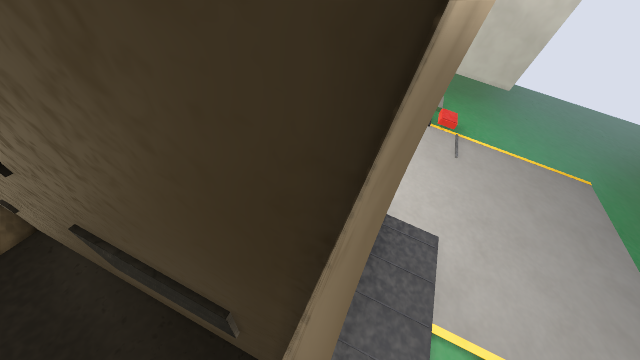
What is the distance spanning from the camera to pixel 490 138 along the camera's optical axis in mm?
3547

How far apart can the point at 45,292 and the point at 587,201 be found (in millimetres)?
5089

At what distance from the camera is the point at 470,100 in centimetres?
434.0

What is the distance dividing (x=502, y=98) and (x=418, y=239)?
4296mm

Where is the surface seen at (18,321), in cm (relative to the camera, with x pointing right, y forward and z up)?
(-159.7, 125.6, -75.0)

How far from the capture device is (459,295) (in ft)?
6.033

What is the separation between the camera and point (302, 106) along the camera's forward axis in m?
0.118

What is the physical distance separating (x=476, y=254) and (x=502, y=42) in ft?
15.057

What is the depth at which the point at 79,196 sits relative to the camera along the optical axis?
0.447 meters

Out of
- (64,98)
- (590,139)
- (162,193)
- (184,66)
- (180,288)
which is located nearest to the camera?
(184,66)

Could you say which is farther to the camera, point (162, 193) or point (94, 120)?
point (162, 193)

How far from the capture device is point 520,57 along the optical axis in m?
4.570

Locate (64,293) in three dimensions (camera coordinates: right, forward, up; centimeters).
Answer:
(-147.4, 136.8, -65.5)

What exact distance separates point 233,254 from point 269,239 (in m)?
0.104

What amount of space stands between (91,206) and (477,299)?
2336 mm

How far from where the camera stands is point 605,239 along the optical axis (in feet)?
8.239

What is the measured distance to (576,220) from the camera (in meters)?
2.634

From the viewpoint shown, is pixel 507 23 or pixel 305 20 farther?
pixel 507 23

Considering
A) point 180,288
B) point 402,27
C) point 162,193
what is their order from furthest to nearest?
point 180,288
point 162,193
point 402,27

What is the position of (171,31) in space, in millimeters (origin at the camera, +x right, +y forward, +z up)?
(-75, 120, 75)

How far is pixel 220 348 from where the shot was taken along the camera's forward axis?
1320 mm

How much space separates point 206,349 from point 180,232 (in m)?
1.363

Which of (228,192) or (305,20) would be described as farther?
(228,192)
